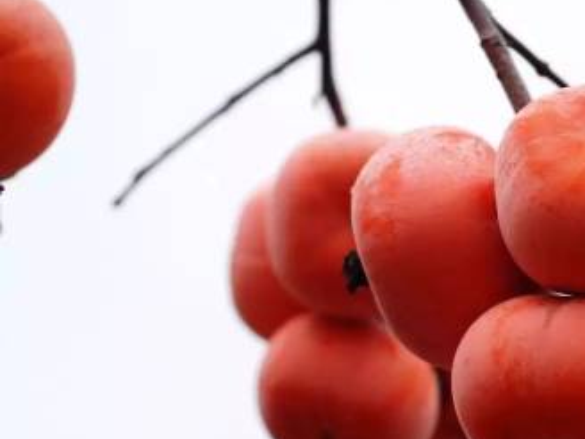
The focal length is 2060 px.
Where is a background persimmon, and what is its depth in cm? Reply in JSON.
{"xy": [432, 238], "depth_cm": 59.7}
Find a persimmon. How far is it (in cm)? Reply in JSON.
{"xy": [573, 398], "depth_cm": 56.2}
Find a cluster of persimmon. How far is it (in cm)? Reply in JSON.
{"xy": [510, 313], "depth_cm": 57.3}
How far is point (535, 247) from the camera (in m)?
0.574
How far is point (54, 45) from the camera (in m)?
0.683
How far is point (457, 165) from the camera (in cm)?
61.3
